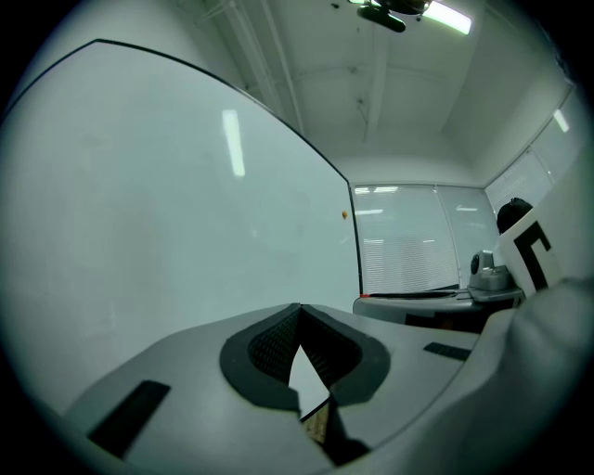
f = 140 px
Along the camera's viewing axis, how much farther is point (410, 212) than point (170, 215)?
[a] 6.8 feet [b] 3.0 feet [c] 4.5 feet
[c] 4.5 feet
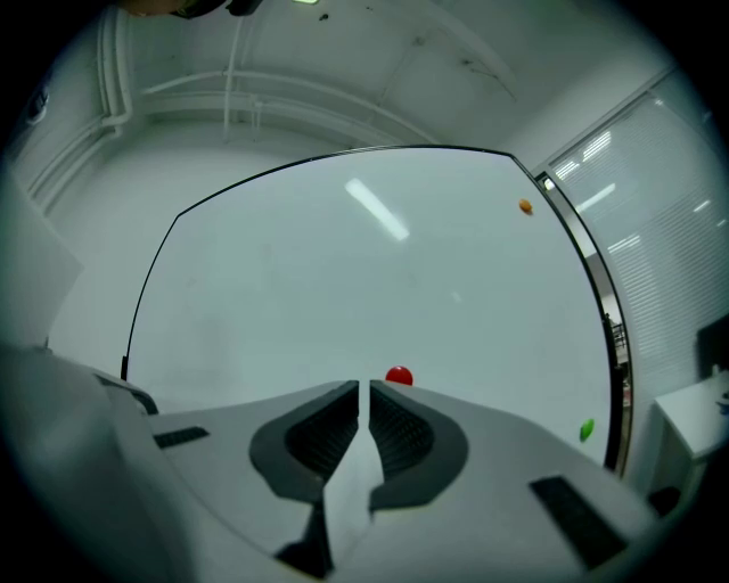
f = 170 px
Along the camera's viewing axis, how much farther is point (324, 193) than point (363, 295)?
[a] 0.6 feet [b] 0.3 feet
[b] 0.3 feet
